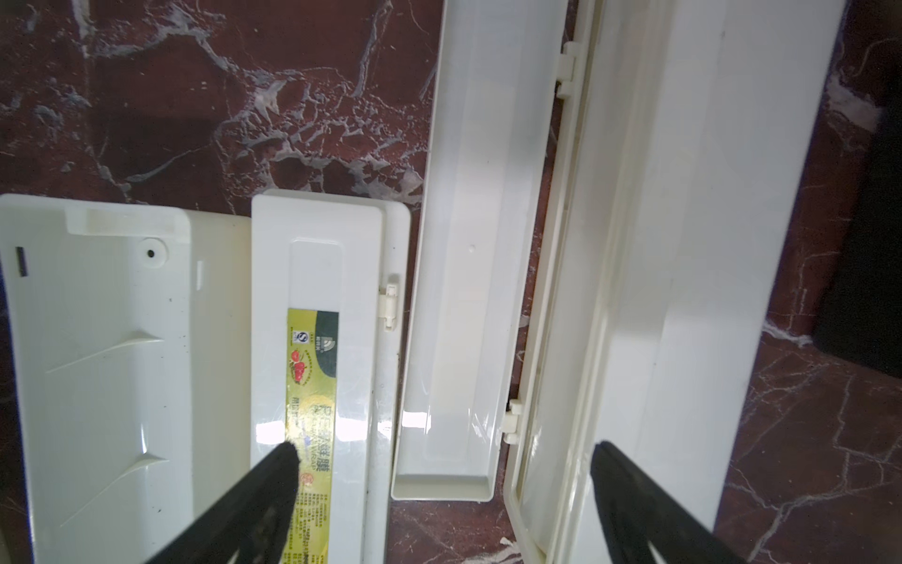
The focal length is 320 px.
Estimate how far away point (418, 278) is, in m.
0.218
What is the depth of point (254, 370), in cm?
19.3
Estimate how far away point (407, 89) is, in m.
0.206
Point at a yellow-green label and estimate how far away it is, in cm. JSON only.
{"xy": [311, 325], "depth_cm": 19.1}
